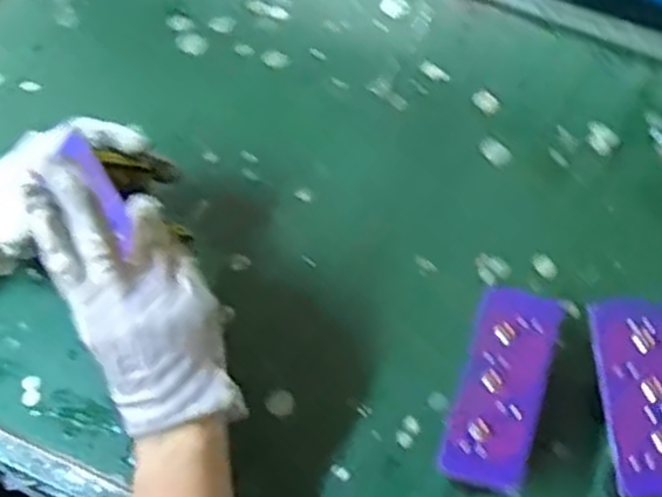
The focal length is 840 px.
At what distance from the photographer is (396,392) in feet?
1.959

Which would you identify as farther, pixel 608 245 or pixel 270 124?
pixel 270 124

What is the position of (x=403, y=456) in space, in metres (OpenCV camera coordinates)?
(0.051, 0.146, 0.575)

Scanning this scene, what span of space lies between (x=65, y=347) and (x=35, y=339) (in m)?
0.026

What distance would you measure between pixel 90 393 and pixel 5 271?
0.368 ft

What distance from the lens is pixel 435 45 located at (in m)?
0.756

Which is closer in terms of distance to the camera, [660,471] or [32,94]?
[660,471]

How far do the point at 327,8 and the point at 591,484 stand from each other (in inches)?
18.69

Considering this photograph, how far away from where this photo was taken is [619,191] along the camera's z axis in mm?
677

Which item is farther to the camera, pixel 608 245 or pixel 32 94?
pixel 32 94

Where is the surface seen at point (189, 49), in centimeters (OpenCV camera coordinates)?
(-11.9, -16.7, 79.1)

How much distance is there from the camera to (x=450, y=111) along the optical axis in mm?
727

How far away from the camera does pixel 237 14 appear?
809mm

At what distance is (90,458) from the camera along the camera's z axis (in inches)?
24.21

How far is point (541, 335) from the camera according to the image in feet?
1.814

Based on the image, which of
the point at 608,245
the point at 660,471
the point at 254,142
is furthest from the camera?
the point at 254,142

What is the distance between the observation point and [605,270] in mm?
650

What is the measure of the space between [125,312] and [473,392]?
0.720 ft

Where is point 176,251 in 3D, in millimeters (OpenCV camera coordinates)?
(-91, 5, 525)

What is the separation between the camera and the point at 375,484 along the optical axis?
571 mm

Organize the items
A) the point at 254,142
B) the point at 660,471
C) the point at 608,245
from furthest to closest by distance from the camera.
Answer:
the point at 254,142
the point at 608,245
the point at 660,471

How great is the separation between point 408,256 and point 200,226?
0.168 m

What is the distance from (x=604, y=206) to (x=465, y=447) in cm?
25.8
